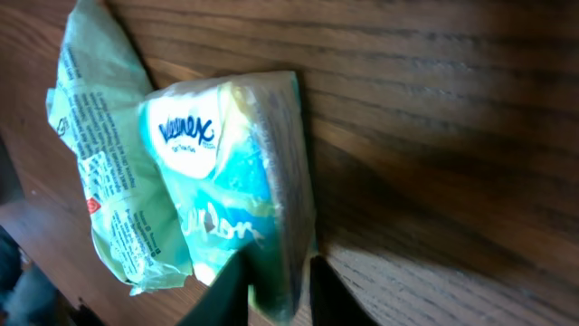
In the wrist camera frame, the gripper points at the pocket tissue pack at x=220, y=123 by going up.
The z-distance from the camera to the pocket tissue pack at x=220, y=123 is eight centimetres.
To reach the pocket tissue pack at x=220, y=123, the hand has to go left.
